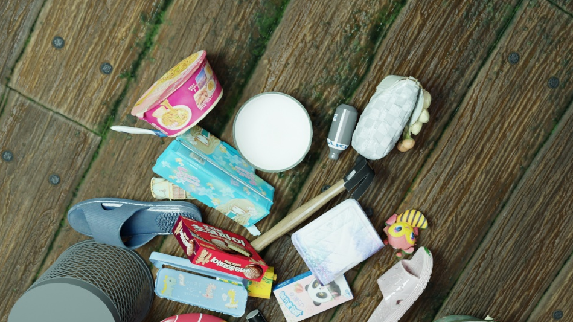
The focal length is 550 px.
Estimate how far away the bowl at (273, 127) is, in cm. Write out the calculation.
Opposite edges: (273, 91), (273, 172)
True size across the view ≈ 15.9 cm
Size in pixels = 172 - 91 = 81 px
Distance from the camera = focal length * true size / size in pixels = 550 * 15.9 / 81 = 108.0 cm
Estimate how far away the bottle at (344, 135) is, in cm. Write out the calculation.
Opposite edges: (349, 105), (333, 159)
True size across the view ≈ 11.4 cm
Size in pixels = sqrt((349 - 333)^2 + (159 - 105)^2) = 56 px
Distance from the camera = focal length * true size / size in pixels = 550 * 11.4 / 56 = 112.0 cm
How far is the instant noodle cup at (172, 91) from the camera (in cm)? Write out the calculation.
Opposite edges: (132, 115), (205, 51)
True size across the view ≈ 18.2 cm
Size in pixels = sqrt((205 - 132)^2 + (115 - 51)^2) = 97 px
Distance from the camera = focal length * true size / size in pixels = 550 * 18.2 / 97 = 103.2 cm
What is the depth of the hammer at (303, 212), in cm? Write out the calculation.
Opposite edges: (258, 251), (369, 164)
True size across the view ≈ 28.4 cm
Size in pixels = sqrt((369 - 258)^2 + (251 - 164)^2) = 141 px
Distance from the camera = focal length * true size / size in pixels = 550 * 28.4 / 141 = 110.8 cm
